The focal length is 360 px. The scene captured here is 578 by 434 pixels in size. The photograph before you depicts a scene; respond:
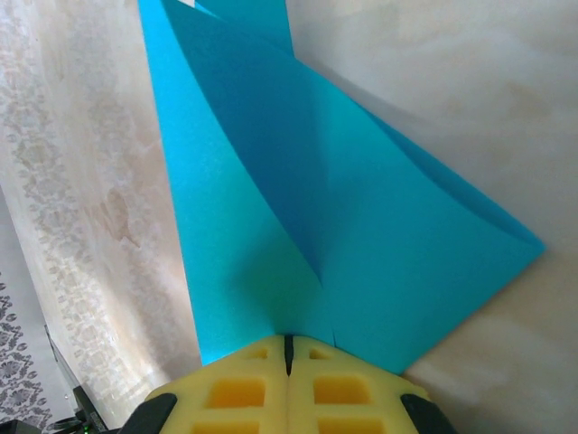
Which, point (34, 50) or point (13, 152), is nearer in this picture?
point (34, 50)

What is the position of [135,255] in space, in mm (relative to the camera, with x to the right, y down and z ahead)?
(-74, 17, 170)

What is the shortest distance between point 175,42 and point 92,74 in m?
0.102

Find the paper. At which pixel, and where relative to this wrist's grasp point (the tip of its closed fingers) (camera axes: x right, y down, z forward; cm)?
(361,235), offset (1.3, -3.3, -2.8)

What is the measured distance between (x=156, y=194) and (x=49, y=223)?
25.5 cm

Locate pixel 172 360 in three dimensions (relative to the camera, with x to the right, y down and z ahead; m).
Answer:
(-0.057, 0.068, 0.173)

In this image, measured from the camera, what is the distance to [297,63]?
0.063 metres

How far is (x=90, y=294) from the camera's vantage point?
27.1 centimetres

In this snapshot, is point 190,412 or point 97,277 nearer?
point 190,412

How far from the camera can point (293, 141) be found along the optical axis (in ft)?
0.223

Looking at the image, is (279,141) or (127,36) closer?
(279,141)

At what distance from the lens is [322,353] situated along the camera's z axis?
80mm

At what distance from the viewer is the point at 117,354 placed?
261 millimetres

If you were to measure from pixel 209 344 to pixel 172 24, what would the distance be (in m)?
0.084

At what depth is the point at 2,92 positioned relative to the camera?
313mm

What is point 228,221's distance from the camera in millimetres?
83

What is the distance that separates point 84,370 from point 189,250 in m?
0.435

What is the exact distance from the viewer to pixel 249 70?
6.7 centimetres
